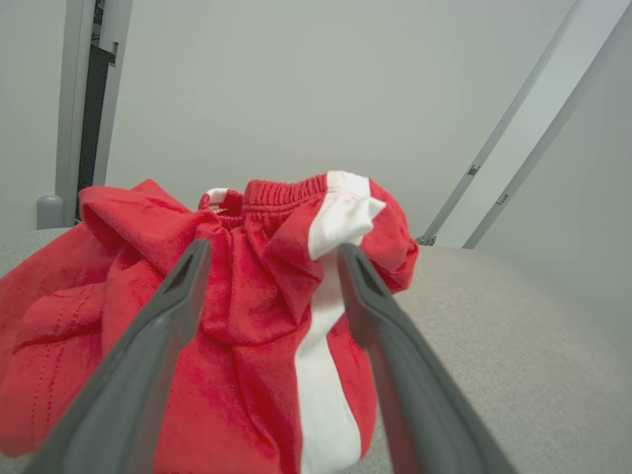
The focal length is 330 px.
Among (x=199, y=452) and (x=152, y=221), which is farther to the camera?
(x=152, y=221)

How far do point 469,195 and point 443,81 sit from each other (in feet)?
1.31

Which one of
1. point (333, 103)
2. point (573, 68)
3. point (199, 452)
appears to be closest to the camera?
point (199, 452)

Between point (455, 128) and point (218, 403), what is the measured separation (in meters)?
1.00

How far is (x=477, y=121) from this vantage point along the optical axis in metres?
0.98

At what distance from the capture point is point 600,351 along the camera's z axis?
51.5 centimetres

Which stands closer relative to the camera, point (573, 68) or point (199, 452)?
point (199, 452)

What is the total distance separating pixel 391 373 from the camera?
7.0cm

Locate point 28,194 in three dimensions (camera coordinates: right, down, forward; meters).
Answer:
(-0.467, -0.069, 0.463)

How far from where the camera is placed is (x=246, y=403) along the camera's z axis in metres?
0.13

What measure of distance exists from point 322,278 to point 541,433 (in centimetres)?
30.2

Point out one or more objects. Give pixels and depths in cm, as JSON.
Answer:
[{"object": "clothing", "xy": [246, 368], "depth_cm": 13.0}, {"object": "seat", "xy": [516, 329], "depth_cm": 45.8}]

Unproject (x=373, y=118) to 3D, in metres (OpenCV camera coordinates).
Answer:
(0.130, -0.274, 0.763)

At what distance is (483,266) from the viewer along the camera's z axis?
62.9 centimetres

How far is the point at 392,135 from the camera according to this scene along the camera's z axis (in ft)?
2.73

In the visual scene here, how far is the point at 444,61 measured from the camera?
0.77 meters

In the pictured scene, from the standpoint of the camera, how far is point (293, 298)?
0.14 meters

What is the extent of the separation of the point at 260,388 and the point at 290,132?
606mm
